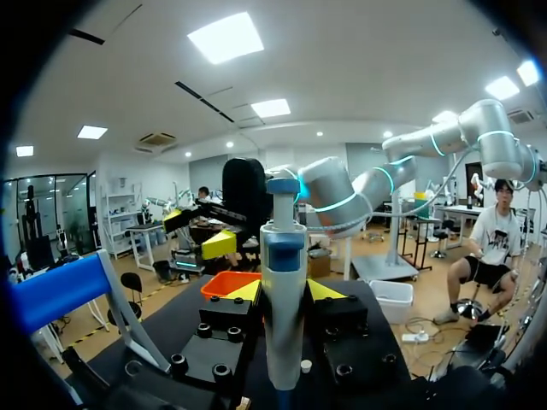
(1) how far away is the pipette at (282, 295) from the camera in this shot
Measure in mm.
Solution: 91 millimetres.
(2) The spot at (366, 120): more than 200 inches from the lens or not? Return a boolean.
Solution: false
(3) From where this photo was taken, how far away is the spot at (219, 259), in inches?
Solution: The camera is 112 inches from the spot at (219, 259).
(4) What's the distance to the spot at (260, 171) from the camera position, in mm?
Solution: 277 millimetres from the camera.
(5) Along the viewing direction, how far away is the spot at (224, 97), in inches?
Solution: The spot at (224, 97) sits about 89 inches away.
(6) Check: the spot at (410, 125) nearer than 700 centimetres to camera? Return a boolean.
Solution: true
